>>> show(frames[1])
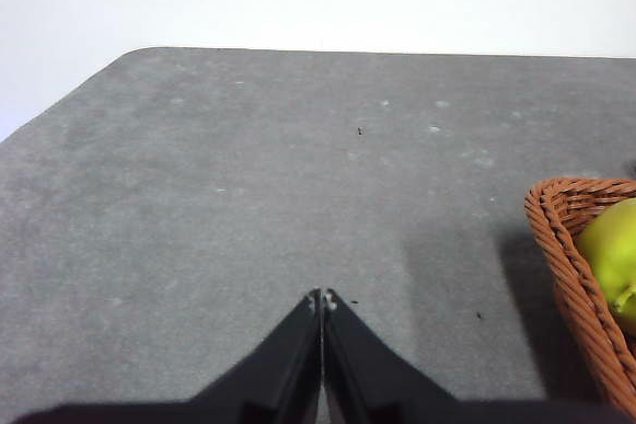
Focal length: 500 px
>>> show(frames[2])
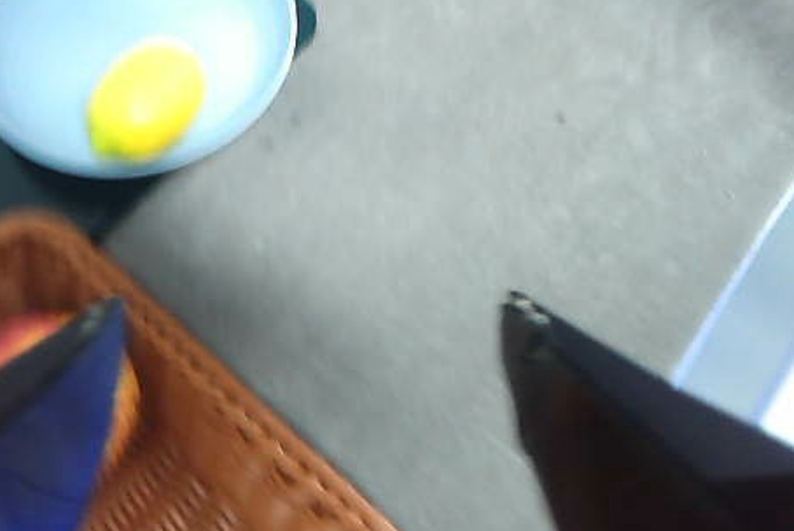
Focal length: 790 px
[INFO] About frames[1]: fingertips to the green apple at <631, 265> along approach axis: 9.0 cm
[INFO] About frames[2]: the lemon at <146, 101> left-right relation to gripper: left
